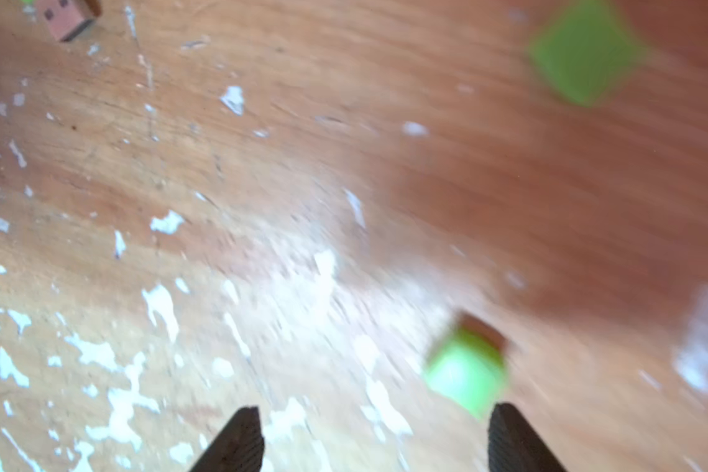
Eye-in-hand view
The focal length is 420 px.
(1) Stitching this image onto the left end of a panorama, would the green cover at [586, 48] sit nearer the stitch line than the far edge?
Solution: yes
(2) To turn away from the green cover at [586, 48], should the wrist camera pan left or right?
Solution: left
